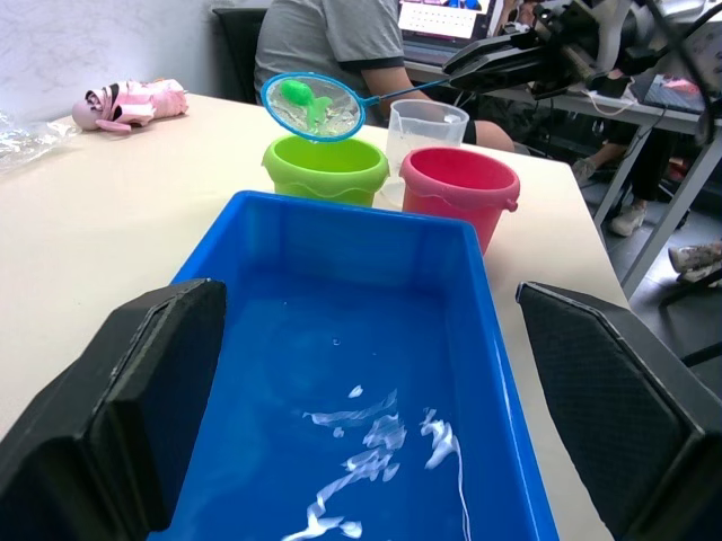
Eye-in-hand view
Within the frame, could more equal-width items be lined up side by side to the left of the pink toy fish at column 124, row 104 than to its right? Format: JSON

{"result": "no"}

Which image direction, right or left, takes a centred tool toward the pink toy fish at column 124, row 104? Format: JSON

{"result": "left"}

